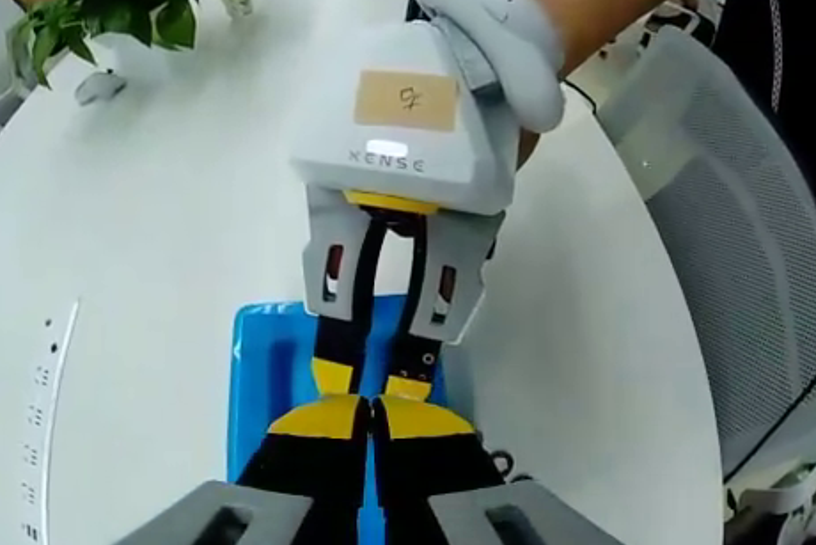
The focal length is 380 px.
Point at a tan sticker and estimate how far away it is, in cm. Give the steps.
Location: (405, 100)
Endpoints: (358, 96), (455, 104)
Apparent size = sqrt((455 - 358)^2 + (104 - 96)^2) = 97 px
Physical size ≈ 2.5 cm
Depth = focal length * physical size / apparent size = 380 * 2.5 / 97 = 9.8 cm
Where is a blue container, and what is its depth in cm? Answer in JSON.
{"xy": [275, 332], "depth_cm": 24.1}
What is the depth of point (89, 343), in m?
0.259
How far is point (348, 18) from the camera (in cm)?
57.5
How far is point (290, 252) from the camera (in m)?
0.304
